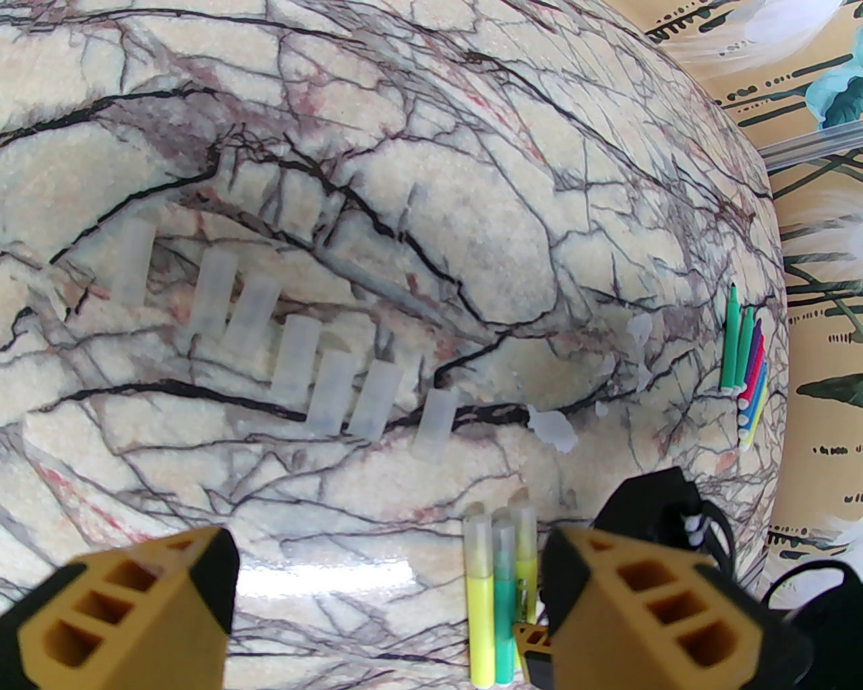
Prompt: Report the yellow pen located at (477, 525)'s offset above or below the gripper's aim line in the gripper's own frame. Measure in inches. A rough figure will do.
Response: The gripper should go 4 inches down.

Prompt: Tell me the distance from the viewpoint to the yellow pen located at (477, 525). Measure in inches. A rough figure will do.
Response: It's 9 inches away.

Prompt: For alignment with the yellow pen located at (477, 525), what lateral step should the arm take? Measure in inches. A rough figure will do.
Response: Around 2 inches right.

